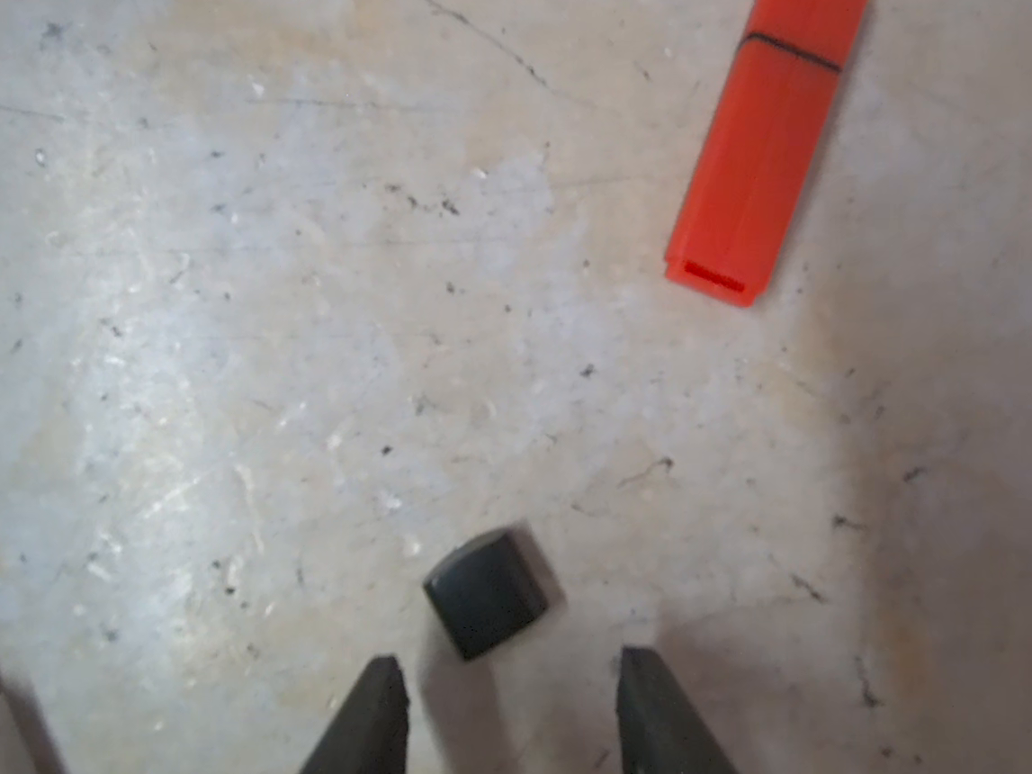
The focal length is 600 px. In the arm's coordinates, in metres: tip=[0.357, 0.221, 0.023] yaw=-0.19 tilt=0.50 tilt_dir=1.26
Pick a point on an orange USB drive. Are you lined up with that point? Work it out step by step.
Orange USB drive: pixel (773, 108)
Going straight down, the gripper lands at: (504, 664)
Gap right in the picture ≈ 0.044 m
Gap up in the picture ≈ 0.091 m
Picture right, in the arm's axes = (cos(yaw), sin(yaw)) = (cos(-0.19), sin(-0.19)) = (0.982, -0.189)
Picture up, in the arm's axes = (-sin(yaw), cos(yaw)) = (0.189, 0.982)
Move = gap right × picture right + gap up × picture up = 0.044 × (0.982, -0.189) + 0.091 × (0.189, 0.982) = (0.060, 0.081) m
New position = tip + move = (0.357, 0.221) + (0.060, 0.081) = (0.417, 0.302) m
Length of the move = √(0.060² + 0.081²) = 0.101 m
Lined up (within 0.02 m)? 0.101 ≥ 0.02, so no
